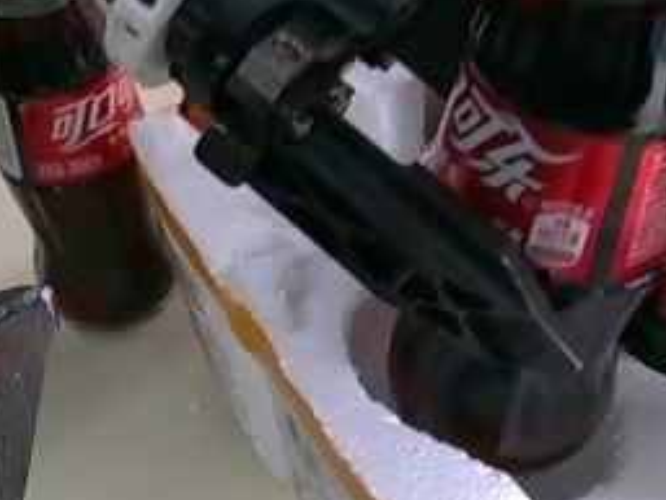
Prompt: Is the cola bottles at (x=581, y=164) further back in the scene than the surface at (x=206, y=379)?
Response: no

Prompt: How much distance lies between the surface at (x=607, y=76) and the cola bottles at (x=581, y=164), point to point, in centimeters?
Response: 1.7 centimeters

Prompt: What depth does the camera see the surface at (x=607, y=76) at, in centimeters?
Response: 18.4 centimeters

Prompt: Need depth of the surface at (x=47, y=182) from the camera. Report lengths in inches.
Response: 12.9 inches

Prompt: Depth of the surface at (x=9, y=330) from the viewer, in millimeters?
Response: 83 millimeters

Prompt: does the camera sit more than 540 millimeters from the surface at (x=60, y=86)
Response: no

